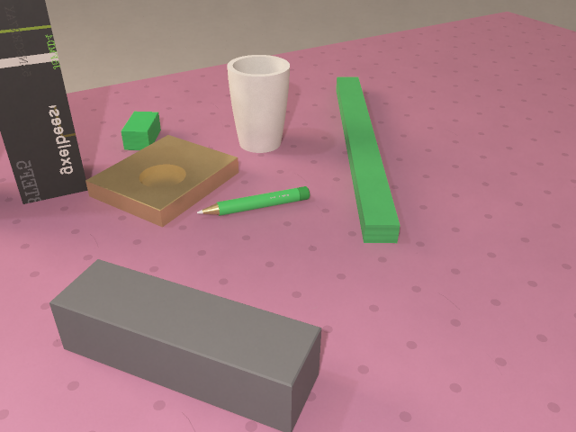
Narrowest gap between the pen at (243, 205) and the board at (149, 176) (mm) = 14
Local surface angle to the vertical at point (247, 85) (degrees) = 2
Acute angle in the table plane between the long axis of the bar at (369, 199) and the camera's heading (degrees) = 0
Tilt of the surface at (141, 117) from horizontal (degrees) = 0
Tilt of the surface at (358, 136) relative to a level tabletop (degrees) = 0
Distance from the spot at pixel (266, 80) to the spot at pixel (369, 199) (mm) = 132
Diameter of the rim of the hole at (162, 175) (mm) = 36
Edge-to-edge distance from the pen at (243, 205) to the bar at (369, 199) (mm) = 36
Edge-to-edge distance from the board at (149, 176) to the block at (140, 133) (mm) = 13
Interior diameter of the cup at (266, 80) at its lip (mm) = 44
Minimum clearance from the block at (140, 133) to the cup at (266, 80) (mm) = 74
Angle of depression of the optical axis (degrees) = 35
